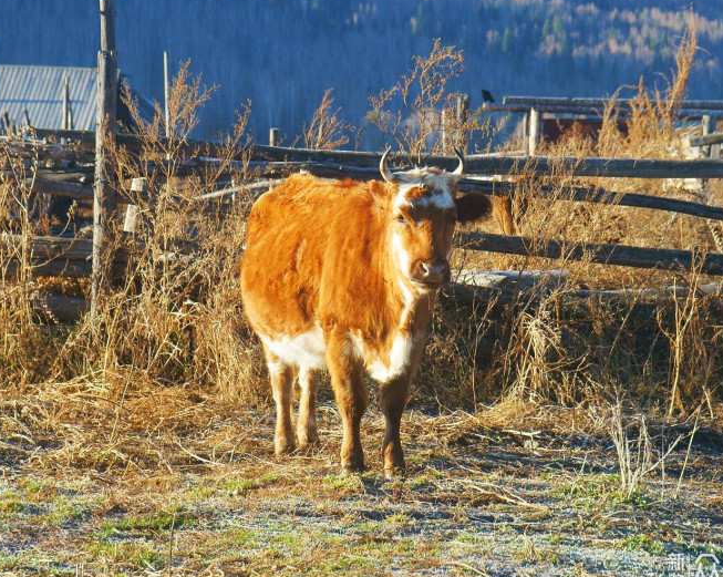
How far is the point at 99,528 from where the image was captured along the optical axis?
8537 mm

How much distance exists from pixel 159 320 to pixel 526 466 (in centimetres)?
429

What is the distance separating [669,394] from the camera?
13.4 metres

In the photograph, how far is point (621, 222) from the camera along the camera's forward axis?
1732 centimetres

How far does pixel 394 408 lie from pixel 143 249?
5.56 metres

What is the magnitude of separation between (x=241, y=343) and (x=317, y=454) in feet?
8.48

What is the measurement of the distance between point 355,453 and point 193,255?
484 cm

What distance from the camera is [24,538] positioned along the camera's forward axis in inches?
327

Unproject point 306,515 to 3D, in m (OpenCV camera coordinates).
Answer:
(-0.27, 1.09, 8.92)

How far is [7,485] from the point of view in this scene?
9.96 meters

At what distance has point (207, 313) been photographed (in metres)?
14.3

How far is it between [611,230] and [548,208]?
2.07m

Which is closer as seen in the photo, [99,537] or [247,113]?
[99,537]

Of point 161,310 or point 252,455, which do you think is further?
point 161,310

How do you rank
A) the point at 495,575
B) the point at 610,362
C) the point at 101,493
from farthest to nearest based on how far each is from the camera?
1. the point at 610,362
2. the point at 101,493
3. the point at 495,575

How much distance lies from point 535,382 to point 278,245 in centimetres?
259

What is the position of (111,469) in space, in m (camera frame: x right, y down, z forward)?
(-1.43, 1.03, 10.58)

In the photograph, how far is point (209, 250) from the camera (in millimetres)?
14768

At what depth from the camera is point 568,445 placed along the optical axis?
11671 mm

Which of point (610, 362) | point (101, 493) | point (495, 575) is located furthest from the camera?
point (610, 362)

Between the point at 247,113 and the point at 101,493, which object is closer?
the point at 101,493

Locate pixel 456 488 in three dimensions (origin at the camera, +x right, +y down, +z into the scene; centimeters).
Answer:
(50, 106, 984)

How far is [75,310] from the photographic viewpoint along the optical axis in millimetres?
15718
